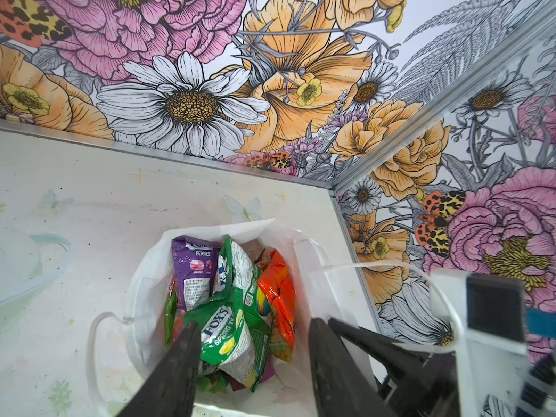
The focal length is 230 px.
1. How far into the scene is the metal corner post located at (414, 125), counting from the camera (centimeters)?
67.8 centimeters
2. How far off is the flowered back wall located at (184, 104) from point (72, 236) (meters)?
0.305 meters
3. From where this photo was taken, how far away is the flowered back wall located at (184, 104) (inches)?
18.3 inches
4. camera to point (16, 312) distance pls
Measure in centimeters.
29.0 centimeters
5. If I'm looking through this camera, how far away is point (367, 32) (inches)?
17.4 inches
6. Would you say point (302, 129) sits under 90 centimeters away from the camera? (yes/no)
yes
